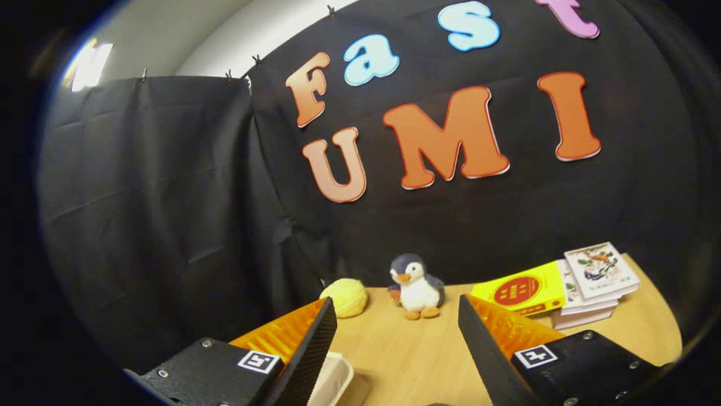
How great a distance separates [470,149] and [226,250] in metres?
1.109

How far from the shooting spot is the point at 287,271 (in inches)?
48.01

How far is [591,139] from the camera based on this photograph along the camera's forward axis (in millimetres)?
452

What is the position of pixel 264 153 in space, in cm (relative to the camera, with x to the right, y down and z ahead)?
(-54.1, -30.7, 128.1)

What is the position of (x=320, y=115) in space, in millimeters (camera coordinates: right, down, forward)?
(-182, -428, 993)

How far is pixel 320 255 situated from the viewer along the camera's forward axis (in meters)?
1.275

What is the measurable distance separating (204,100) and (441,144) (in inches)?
47.47

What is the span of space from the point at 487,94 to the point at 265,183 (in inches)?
43.15

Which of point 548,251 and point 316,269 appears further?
point 316,269

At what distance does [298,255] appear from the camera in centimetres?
126.1

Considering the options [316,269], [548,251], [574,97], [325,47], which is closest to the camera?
[574,97]

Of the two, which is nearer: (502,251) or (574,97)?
(574,97)

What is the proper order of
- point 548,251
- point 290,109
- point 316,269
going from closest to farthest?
point 548,251 → point 290,109 → point 316,269

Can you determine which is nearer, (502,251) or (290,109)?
(502,251)

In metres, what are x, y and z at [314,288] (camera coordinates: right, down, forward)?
(-0.262, 0.537, 1.278)

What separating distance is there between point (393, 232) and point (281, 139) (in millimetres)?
764

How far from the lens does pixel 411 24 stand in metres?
0.646

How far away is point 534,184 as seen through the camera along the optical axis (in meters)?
0.596

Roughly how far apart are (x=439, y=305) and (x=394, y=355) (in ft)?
0.739

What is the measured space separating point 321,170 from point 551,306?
1.000 meters

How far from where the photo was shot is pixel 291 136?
3.732 ft

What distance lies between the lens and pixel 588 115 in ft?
1.432

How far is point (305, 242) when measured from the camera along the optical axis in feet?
4.169
